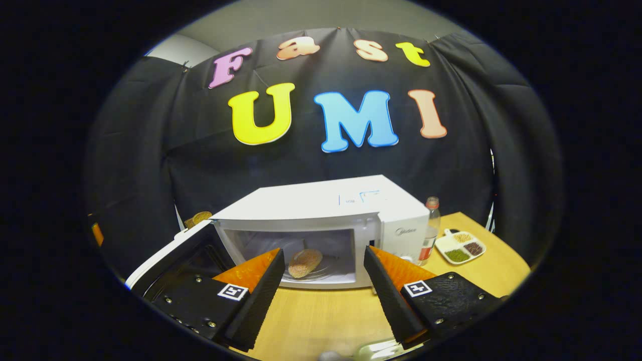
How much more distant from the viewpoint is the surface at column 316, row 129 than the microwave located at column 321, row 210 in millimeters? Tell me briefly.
360 millimetres farther.
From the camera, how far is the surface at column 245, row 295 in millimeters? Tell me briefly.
About 61 millimetres from the camera.
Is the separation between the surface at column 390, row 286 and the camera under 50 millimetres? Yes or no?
No.
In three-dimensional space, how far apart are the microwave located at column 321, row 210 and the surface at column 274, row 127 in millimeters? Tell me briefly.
Roughly 519 millimetres in a straight line.
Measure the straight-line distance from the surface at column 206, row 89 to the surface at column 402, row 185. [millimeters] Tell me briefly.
roughly 1156 millimetres
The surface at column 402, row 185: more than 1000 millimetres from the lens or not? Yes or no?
No.
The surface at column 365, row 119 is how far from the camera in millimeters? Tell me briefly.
612 millimetres or so.
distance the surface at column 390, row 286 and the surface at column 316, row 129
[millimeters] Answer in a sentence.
The distance is about 649 millimetres.
